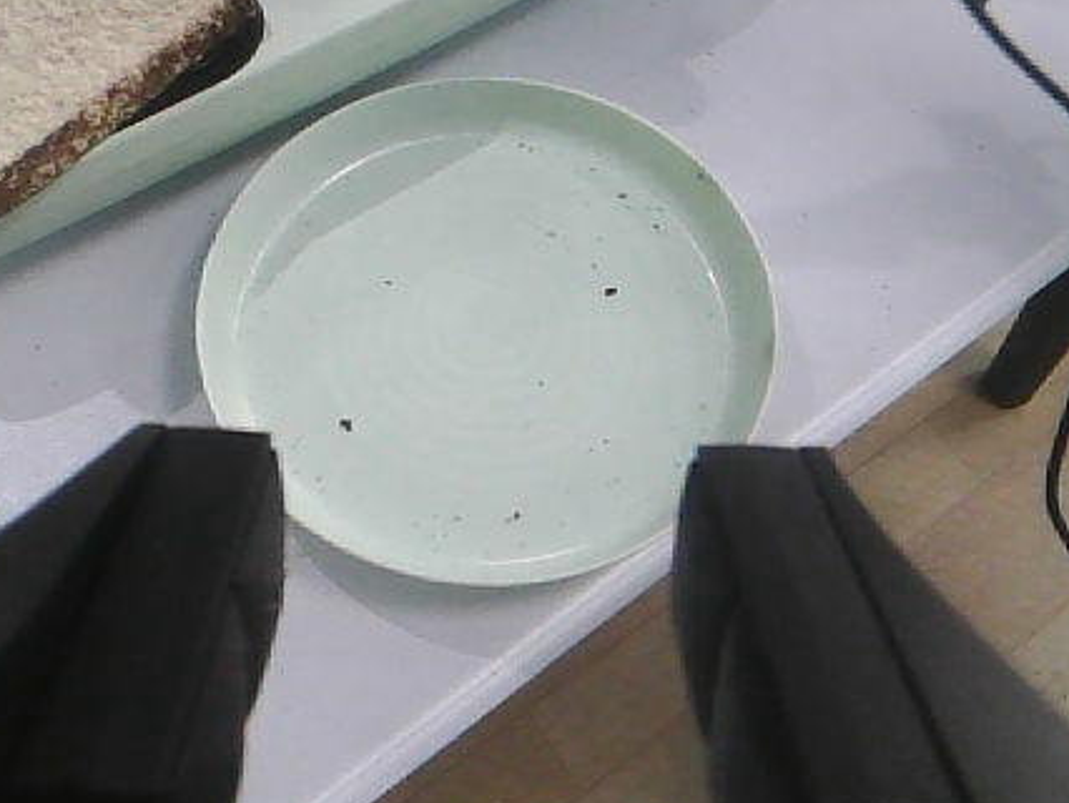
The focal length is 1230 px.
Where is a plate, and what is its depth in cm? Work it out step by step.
Pixel: (485, 304)
Endpoints: (328, 118), (649, 539)
Apparent size = sqrt((649 - 328)^2 + (539 - 118)^2) = 529 px
Physical size: about 17.9 cm
Distance = focal length * physical size / apparent size = 1230 * 17.9 / 529 = 41.6 cm
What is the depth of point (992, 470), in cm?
121.9
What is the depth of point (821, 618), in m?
0.088
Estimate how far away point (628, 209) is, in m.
0.434
